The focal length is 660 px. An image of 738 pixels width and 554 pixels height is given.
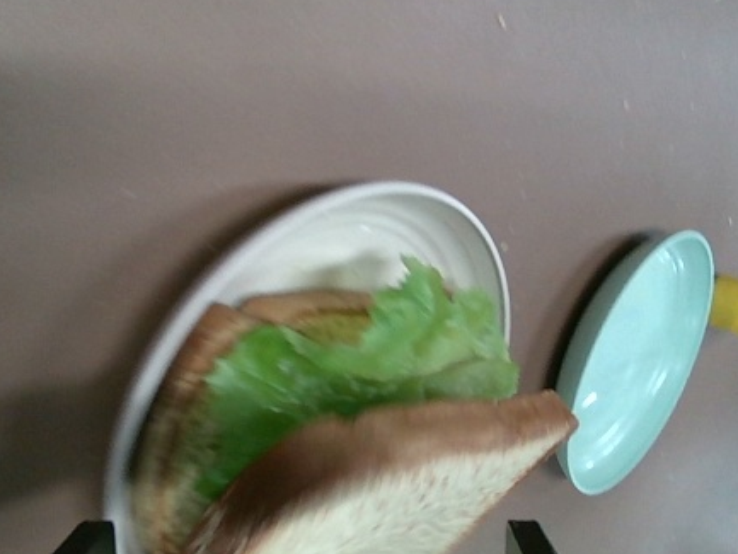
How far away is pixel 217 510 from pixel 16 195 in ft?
0.343

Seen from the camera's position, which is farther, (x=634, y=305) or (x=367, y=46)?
(x=634, y=305)

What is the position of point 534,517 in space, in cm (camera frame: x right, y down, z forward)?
(12.3, 18.0, 49.2)

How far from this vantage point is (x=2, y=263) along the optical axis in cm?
17.9

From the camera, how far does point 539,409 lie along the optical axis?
0.226 metres

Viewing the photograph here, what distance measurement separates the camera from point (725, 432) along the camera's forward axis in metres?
0.839

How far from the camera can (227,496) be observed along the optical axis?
7.45 inches

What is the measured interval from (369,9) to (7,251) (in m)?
0.146

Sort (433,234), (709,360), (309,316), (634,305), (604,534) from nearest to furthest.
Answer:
(309,316) → (433,234) → (634,305) → (604,534) → (709,360)

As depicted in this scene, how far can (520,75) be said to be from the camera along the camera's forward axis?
0.312m

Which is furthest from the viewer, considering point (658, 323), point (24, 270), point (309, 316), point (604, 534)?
point (604, 534)

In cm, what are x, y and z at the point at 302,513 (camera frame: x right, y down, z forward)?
(-1.8, 6.5, 17.9)

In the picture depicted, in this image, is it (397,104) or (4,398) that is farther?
(397,104)

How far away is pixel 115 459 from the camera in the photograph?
199 millimetres

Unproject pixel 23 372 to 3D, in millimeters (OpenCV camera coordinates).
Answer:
(-102, 28, 192)

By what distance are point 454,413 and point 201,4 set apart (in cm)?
14.6

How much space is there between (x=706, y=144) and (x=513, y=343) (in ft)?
0.788

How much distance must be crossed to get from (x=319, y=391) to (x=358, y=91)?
0.365 feet

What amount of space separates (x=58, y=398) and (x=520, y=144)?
23.7 cm

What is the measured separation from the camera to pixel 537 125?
0.334 m

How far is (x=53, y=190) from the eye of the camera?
182 mm

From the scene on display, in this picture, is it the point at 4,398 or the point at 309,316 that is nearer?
the point at 4,398

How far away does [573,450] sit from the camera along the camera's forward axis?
0.479m
